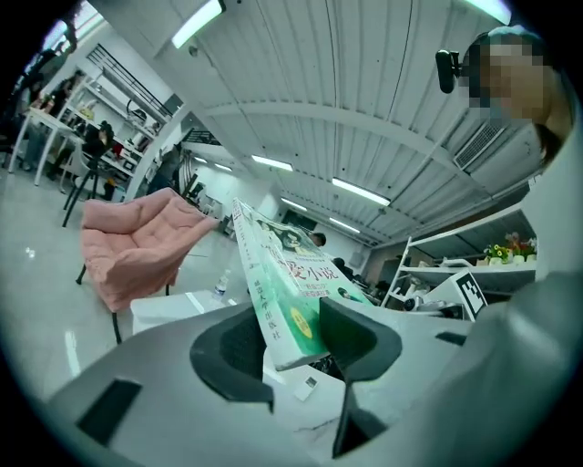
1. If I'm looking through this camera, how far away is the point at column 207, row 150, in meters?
4.82
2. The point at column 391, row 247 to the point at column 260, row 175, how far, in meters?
5.49
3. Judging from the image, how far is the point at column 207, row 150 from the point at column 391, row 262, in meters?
7.54
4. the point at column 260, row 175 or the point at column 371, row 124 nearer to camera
point at column 371, row 124
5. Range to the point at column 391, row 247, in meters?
3.99
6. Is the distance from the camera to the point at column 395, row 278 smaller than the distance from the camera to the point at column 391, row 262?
Yes.
